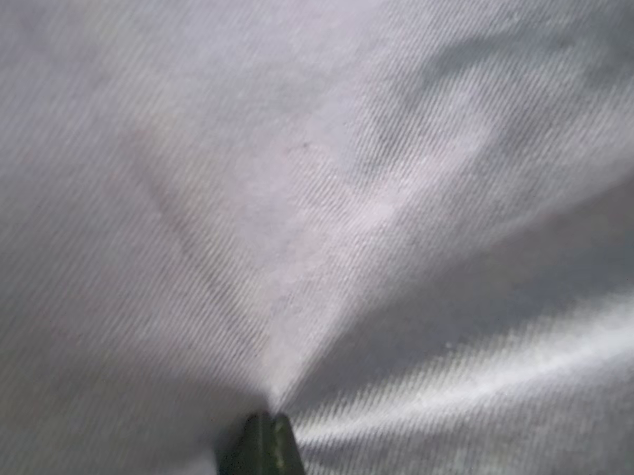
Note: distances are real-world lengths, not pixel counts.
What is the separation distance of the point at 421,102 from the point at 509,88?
21mm

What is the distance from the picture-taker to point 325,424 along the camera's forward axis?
0.314 ft

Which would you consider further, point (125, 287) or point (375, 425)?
point (375, 425)

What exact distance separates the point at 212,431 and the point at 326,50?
0.092m

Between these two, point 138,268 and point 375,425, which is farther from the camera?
point 375,425

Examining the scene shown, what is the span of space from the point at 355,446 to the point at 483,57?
10.0cm

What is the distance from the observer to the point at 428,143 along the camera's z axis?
0.299ft

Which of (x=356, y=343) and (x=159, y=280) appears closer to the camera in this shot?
(x=159, y=280)

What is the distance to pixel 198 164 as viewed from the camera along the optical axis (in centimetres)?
7.9

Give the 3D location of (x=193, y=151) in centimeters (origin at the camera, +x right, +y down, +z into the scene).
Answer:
(-2.9, -1.9, 7.9)

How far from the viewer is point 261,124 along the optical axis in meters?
0.084

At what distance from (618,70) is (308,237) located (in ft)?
0.272

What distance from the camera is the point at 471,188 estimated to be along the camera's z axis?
93mm

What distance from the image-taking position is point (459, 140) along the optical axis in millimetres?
92

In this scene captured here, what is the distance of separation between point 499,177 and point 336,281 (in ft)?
0.153

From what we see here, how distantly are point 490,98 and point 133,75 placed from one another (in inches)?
3.30

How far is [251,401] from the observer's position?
89mm

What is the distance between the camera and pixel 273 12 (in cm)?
8.1

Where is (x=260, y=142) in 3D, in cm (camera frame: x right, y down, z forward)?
(-1.4, -2.1, 8.4)

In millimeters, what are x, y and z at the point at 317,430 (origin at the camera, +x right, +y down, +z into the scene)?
(-1, 48, 95)

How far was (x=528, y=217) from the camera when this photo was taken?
0.094 m
